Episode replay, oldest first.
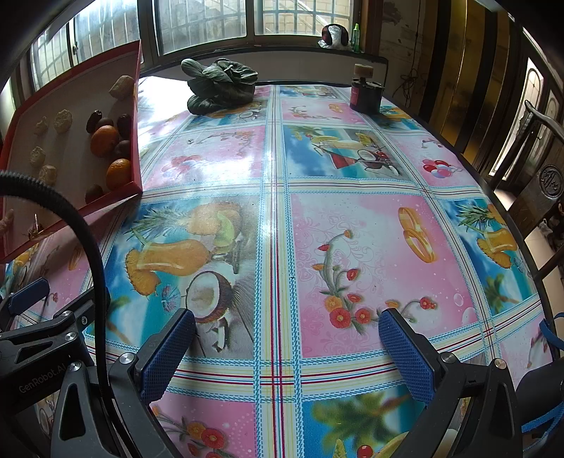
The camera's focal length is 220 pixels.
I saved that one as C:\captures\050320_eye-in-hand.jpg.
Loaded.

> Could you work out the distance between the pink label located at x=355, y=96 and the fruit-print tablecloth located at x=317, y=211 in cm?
29 centimetres.
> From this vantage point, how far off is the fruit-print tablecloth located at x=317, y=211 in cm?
16 centimetres.
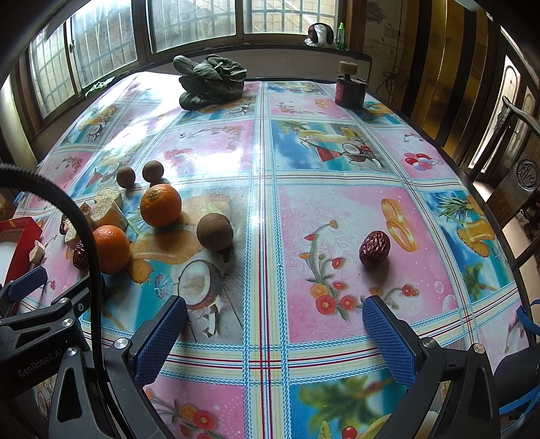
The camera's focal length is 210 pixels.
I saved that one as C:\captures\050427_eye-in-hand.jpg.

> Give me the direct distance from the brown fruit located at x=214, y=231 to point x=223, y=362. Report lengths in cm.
8 centimetres.
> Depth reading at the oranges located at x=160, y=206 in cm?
13 centimetres.
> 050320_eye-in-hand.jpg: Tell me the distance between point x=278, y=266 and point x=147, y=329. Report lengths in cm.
9 centimetres.
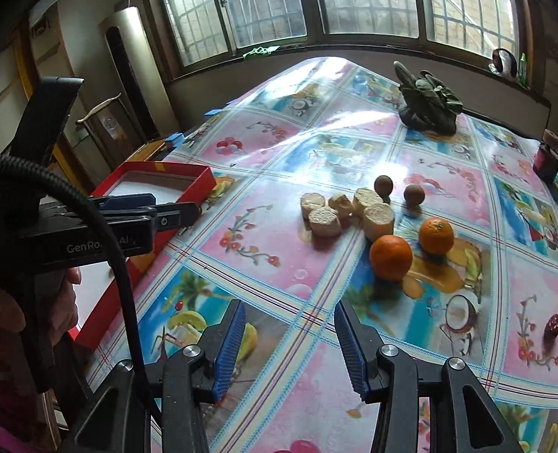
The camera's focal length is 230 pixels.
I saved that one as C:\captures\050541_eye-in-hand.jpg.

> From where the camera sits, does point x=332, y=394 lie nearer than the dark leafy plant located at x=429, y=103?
Yep.
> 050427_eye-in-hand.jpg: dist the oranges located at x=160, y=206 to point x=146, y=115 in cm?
34 centimetres.
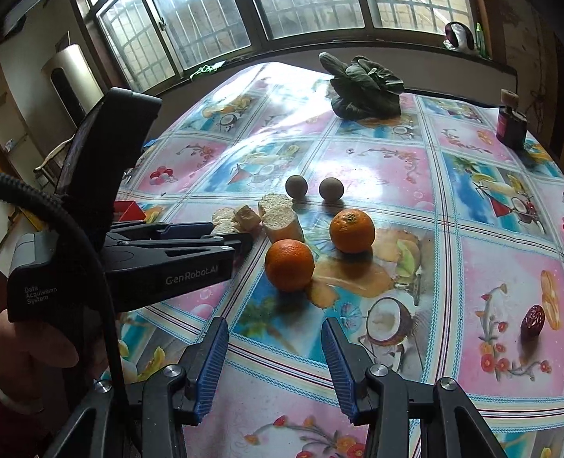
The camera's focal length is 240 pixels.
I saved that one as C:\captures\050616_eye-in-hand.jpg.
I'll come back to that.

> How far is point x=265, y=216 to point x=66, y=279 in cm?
15 centimetres.
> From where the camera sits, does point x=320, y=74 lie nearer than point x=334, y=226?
Nope.
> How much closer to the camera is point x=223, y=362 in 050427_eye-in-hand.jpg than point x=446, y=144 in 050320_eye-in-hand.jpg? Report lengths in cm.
15 centimetres.
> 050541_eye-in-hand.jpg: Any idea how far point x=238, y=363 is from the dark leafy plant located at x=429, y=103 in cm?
47 centimetres.
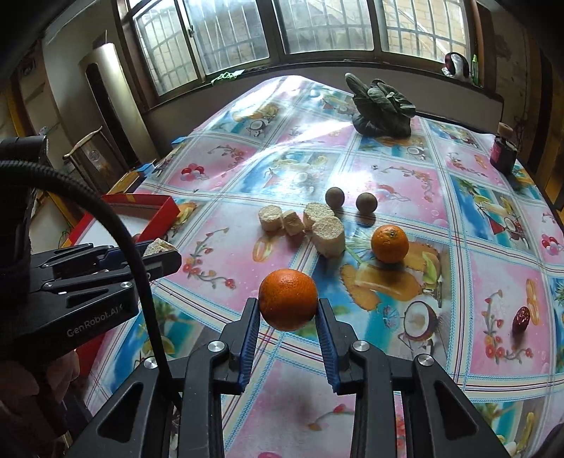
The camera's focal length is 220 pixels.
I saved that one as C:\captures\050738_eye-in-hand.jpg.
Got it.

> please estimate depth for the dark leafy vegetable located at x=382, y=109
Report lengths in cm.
31 centimetres.
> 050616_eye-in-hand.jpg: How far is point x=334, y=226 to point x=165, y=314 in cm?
15 centimetres.
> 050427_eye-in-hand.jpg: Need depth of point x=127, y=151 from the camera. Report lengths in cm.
23 centimetres.
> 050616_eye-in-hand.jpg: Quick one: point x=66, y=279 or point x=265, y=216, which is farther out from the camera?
Point x=265, y=216.
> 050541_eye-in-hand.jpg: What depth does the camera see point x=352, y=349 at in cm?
8 centimetres.
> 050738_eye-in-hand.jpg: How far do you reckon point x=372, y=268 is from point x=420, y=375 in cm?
13 centimetres.
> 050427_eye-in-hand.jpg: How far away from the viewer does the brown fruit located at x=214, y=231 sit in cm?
12 centimetres.
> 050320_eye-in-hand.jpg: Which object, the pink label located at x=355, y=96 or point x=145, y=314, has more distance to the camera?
The pink label located at x=355, y=96.
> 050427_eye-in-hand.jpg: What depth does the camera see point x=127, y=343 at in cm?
6 centimetres.
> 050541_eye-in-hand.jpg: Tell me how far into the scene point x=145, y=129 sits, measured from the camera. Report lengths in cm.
160 centimetres.
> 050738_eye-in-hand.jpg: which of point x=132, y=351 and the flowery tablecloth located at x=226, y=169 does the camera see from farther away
The flowery tablecloth located at x=226, y=169.
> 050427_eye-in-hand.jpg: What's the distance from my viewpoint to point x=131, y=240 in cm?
14 centimetres.
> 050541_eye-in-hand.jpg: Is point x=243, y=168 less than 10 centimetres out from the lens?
Nope.
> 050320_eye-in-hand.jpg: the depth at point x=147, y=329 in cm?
11 centimetres.
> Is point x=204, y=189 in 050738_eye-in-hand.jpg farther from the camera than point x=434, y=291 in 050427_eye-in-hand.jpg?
Yep.
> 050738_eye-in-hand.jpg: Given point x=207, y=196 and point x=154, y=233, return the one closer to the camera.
Point x=154, y=233.
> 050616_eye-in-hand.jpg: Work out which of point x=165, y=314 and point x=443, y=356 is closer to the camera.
Point x=443, y=356.
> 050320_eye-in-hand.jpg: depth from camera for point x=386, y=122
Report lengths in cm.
29 centimetres.
